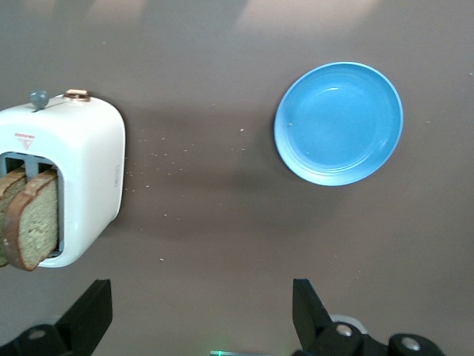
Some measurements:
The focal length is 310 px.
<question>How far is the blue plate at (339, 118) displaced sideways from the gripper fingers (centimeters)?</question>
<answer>Should be 19.9cm right.</answer>
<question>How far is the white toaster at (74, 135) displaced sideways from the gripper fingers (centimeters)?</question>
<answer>Should be 17.3cm left.</answer>
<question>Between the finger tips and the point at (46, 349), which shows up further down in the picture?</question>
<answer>In the picture, the point at (46, 349) appears further down.</answer>
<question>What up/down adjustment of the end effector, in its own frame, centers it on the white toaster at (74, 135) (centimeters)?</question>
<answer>It's 8.4cm up.</answer>
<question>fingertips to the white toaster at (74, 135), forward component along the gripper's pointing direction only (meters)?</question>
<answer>Something like 0.220m.</answer>
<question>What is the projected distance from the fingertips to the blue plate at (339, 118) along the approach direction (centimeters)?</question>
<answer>Something like 34.6cm.</answer>
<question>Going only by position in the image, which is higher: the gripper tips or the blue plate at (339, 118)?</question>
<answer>In the image, the blue plate at (339, 118) appears higher than the gripper tips.</answer>
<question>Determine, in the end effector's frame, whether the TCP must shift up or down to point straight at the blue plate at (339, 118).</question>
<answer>Shift up.</answer>
